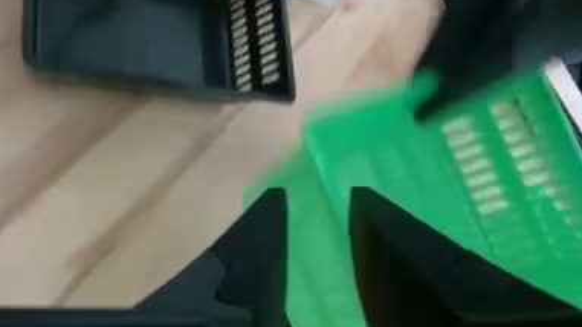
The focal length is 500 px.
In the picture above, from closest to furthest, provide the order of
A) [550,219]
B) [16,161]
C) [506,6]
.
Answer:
1. [506,6]
2. [550,219]
3. [16,161]

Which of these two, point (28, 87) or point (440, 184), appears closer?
point (440, 184)

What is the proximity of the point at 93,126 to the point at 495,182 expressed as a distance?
204 millimetres

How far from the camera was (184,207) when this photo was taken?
11.54 inches

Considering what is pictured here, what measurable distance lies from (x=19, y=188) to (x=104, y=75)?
0.227 feet

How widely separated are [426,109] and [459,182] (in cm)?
6.1

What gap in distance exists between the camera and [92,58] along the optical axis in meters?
0.272

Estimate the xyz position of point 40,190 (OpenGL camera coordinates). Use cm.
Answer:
(-12.6, -1.3, -24.4)

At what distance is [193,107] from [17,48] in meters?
0.105

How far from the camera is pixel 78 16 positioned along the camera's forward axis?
27.1 cm

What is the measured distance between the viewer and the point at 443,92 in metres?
0.161

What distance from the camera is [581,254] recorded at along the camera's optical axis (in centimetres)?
20.3

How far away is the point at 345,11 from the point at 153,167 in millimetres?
234

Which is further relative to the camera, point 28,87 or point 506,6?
point 28,87

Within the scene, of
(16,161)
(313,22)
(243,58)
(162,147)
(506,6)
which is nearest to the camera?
(506,6)

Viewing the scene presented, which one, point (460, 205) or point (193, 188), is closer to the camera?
point (460, 205)

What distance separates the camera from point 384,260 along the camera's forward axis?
84mm

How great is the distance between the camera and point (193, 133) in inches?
12.07

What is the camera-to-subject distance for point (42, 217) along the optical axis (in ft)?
0.794

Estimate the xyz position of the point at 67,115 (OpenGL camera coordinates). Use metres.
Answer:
(-0.120, 0.026, -0.259)

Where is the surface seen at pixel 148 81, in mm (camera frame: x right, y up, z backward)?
(-76, 44, -259)

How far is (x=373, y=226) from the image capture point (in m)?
0.088

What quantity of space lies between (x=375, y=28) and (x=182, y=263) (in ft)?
0.918
